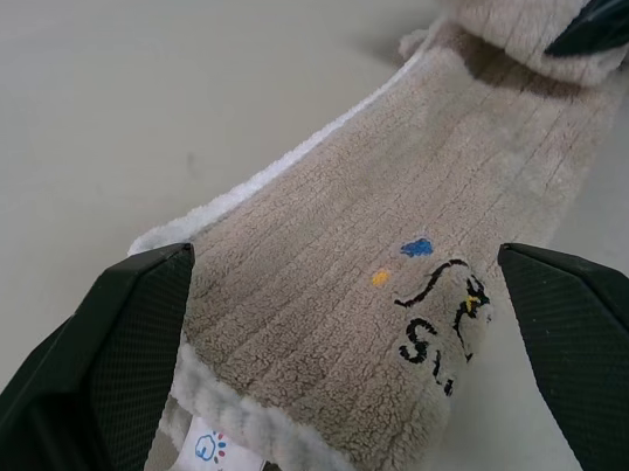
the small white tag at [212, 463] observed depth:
0.105 m
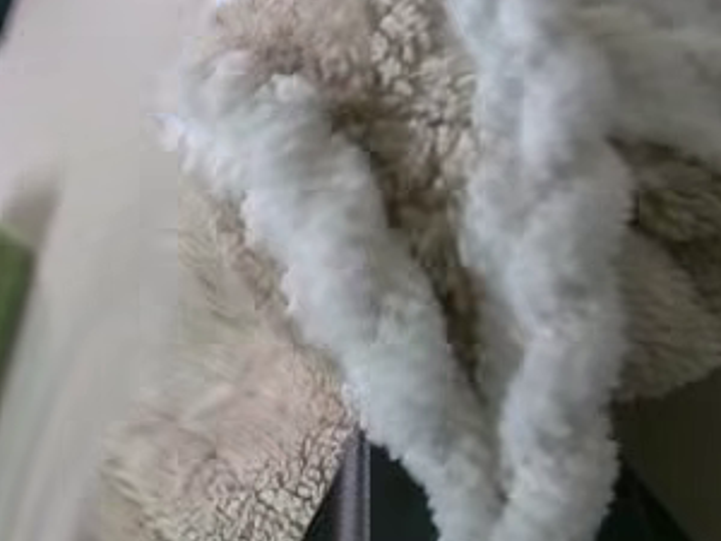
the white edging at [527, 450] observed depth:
0.062 m
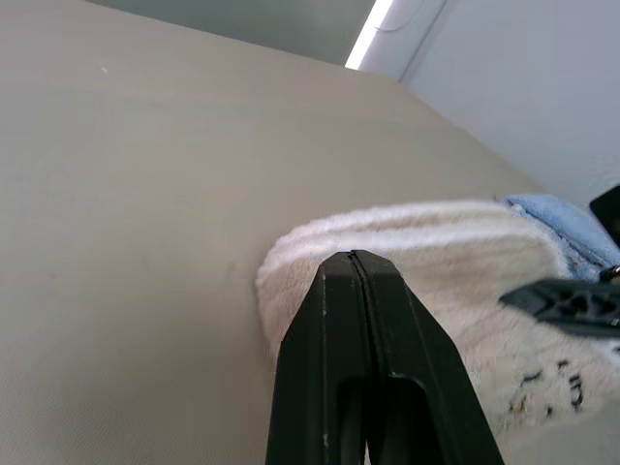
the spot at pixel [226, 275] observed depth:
0.190 m
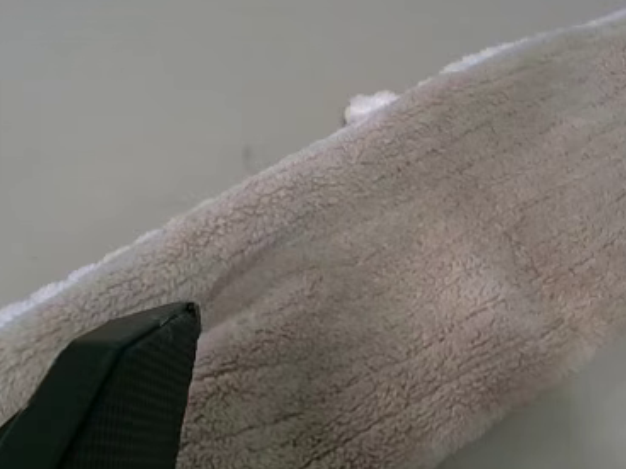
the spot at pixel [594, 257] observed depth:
0.148 m
